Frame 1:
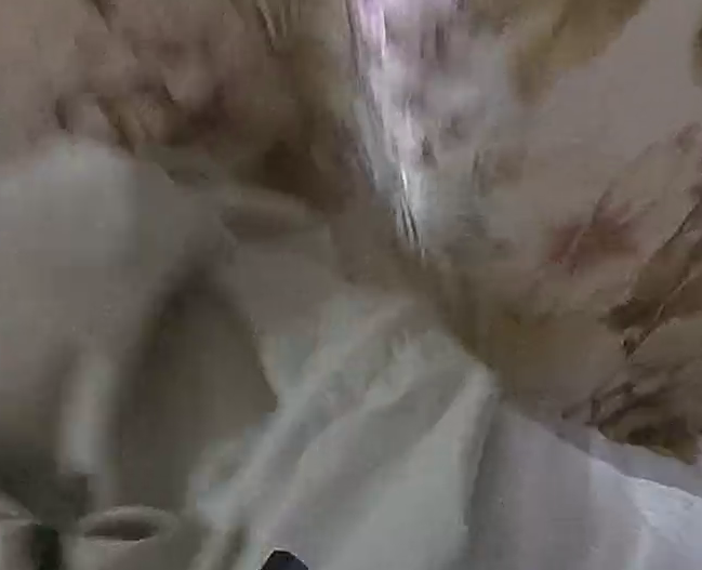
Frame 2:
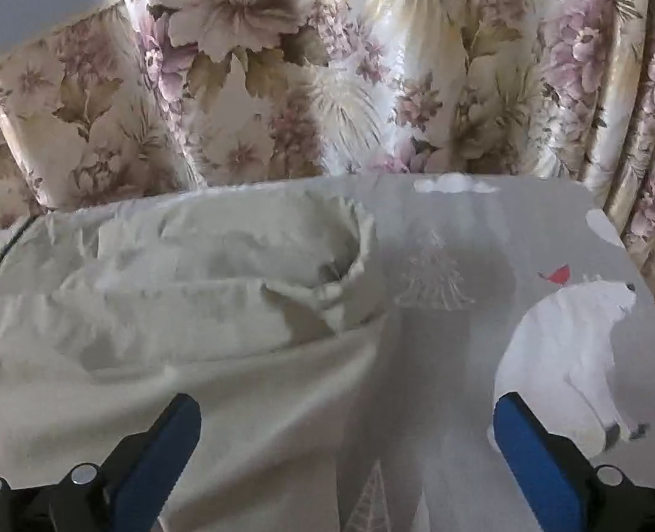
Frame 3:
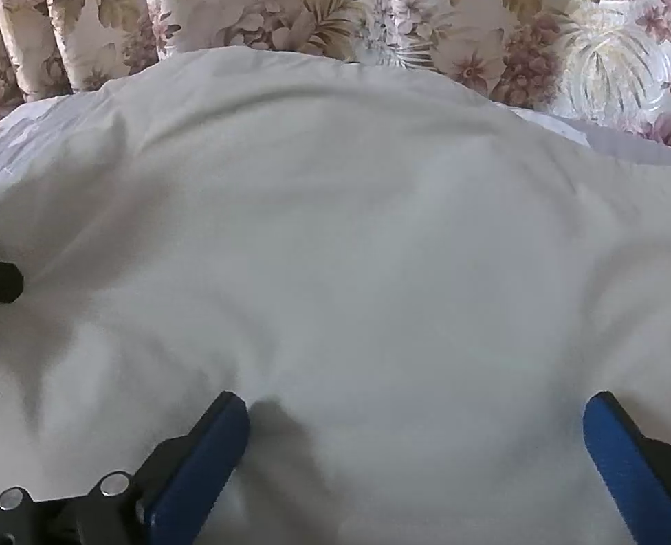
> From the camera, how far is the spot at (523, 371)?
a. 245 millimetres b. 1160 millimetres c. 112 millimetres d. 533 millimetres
c. 112 millimetres
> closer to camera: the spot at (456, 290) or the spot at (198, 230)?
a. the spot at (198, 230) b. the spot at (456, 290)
b. the spot at (456, 290)
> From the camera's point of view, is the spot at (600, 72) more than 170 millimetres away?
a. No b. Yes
b. Yes
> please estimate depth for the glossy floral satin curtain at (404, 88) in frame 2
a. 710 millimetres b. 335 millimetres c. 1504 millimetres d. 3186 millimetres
b. 335 millimetres
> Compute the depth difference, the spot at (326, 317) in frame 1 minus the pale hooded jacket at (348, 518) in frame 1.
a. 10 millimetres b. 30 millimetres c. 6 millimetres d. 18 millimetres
b. 30 millimetres
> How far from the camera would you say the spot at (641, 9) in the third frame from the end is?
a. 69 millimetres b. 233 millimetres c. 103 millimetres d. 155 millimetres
d. 155 millimetres
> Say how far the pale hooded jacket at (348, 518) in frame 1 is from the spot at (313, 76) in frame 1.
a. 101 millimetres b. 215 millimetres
b. 215 millimetres
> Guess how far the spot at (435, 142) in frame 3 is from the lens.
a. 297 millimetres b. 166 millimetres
b. 166 millimetres
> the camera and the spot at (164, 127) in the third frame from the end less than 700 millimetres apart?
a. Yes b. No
a. Yes
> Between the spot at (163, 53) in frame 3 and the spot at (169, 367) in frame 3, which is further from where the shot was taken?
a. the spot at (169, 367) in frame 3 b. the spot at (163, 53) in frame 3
b. the spot at (163, 53) in frame 3
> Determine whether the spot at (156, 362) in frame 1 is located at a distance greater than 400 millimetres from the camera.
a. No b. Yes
a. No
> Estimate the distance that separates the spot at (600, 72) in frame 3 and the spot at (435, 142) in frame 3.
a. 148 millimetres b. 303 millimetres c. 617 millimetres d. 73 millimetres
b. 303 millimetres
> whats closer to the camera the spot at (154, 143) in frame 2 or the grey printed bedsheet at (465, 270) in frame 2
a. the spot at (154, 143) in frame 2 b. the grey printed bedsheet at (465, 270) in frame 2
b. the grey printed bedsheet at (465, 270) in frame 2
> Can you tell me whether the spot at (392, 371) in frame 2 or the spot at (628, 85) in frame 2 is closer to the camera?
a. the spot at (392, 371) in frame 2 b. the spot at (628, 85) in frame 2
a. the spot at (392, 371) in frame 2
